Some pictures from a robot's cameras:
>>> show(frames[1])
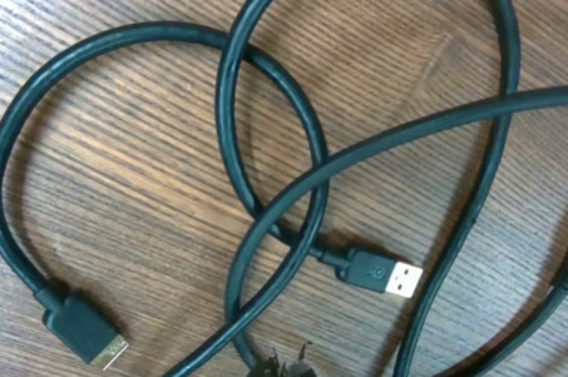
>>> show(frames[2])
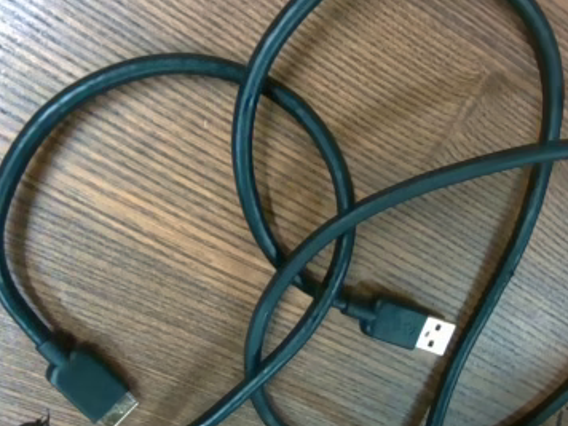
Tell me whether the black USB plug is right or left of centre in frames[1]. Left
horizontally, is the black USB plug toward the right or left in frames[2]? Left
